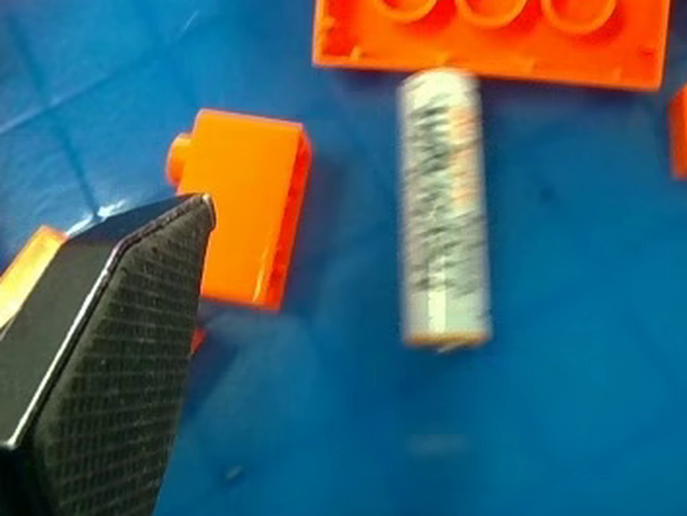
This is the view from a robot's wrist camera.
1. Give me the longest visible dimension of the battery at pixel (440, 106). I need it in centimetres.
4.6 centimetres
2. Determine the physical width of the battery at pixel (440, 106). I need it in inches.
0.5 inches
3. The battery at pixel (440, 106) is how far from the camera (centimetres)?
12.9 centimetres
